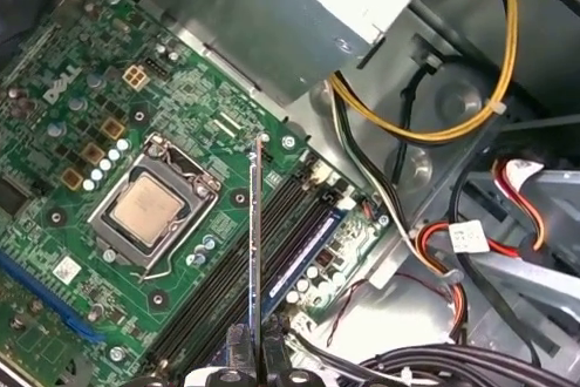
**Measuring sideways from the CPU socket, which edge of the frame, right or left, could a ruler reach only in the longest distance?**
right

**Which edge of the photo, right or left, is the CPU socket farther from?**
right

